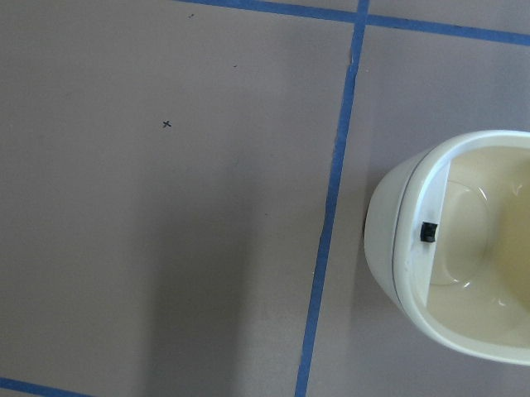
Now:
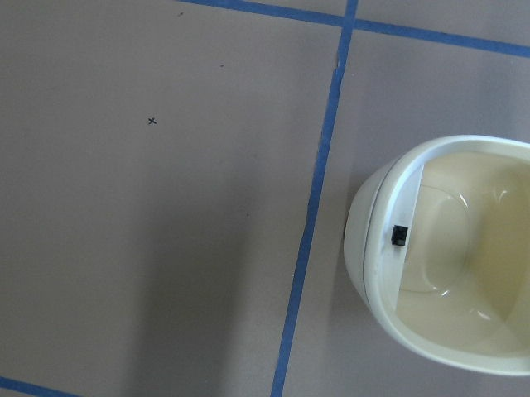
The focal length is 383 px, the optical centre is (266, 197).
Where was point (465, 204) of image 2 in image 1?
[485, 197]
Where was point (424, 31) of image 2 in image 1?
[437, 25]
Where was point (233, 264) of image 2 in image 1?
[254, 263]
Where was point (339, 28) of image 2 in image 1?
[352, 24]
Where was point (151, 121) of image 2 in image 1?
[165, 124]
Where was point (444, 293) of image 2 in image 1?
[466, 285]
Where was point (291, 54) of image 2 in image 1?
[305, 52]
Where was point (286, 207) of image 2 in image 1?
[304, 205]
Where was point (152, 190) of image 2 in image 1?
[170, 193]
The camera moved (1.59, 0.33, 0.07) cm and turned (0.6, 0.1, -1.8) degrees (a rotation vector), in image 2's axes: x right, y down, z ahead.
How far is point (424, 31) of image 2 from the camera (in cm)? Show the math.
Same point in image 1: (437, 25)
Lens distortion: small
With the camera's turn undone = (437, 25) rotated by (-0.6, -0.1, 1.8) degrees = (441, 35)
Disparity in x = 441 - 424 = 17 px
Pixels from centre = 441 - 266 = 175 px
Depth = (focal length * move right - pixels from centre * move ahead) / disparity = (383 * 1.59 - 175 * 0.07) / 17 = (608.97 - 12.25) / 17 = 596.72 / 17 = 35.1 cm
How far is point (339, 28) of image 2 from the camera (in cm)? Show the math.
Same point in image 1: (352, 24)
Lens distortion: small
With the camera's turn undone = (352, 24) rotated by (-0.6, -0.1, 1.8) degrees = (356, 32)
Disparity in x = 356 - 339 = 17 px
Pixels from centre = 356 - 266 = 90 px
Depth = (focal length * move right - pixels from centre * move ahead) / disparity = (383 * 1.59 - 90 * 0.07) / 17 = (608.97 - 6.3) / 17 = 602.67 / 17 = 35.5 cm
